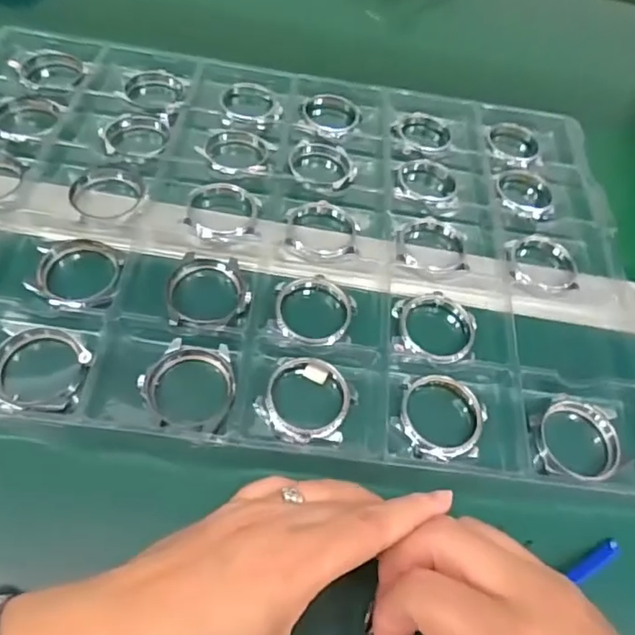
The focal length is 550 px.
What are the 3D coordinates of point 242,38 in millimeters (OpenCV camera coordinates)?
(-93, -344, 683)

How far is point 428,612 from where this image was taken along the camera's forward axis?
0.190m

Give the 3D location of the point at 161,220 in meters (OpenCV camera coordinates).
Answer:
(-0.095, -0.059, 0.338)

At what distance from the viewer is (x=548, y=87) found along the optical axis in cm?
77.5

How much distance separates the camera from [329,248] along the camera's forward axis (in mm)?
353

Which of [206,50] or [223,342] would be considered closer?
[223,342]

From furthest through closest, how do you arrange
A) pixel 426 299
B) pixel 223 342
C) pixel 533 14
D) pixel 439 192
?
pixel 533 14 > pixel 439 192 > pixel 426 299 > pixel 223 342

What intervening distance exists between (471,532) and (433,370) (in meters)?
0.101

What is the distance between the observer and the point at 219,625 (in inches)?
7.23

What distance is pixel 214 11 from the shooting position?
671 mm

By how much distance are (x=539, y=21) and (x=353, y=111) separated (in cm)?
47.4

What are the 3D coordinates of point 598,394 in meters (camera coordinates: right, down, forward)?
(0.161, 0.044, 0.316)

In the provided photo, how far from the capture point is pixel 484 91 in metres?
0.821

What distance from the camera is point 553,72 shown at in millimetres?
762

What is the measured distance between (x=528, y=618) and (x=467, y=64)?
79.9 cm

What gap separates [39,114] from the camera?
392mm

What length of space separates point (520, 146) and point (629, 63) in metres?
0.376

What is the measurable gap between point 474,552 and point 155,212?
10.17 inches

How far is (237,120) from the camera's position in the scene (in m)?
0.411

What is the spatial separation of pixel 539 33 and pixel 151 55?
1.836 feet

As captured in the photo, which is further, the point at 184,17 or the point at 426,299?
the point at 184,17

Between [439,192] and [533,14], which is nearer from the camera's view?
[439,192]

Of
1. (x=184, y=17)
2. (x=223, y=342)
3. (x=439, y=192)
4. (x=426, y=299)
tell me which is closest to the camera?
(x=223, y=342)
